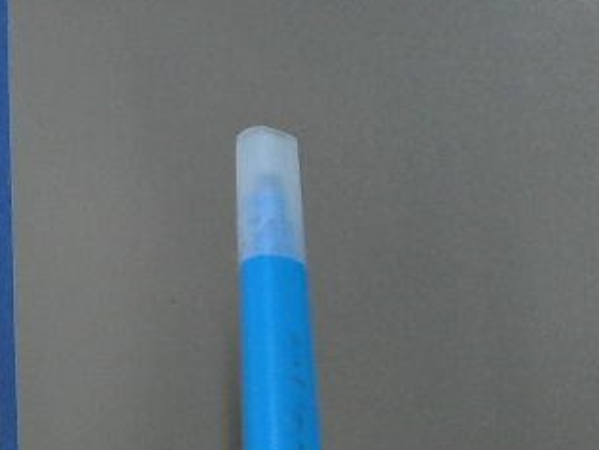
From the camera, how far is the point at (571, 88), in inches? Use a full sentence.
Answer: Along the camera's viewing axis, the point at (571, 88) is 12.4 inches out.
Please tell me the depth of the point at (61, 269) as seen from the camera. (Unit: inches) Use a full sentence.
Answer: The distance from the camera to the point at (61, 269) is 13.7 inches.
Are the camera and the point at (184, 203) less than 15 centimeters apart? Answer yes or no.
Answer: No
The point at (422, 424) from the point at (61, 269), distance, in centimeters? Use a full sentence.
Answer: In the real scene, the point at (422, 424) and the point at (61, 269) are separated by 15.2 centimeters, point to point.
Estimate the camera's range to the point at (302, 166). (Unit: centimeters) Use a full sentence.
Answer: In camera coordinates, the point at (302, 166) has a depth of 33.2 centimeters.
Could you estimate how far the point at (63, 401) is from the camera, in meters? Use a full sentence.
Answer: The camera sees the point at (63, 401) at a depth of 0.344 meters.
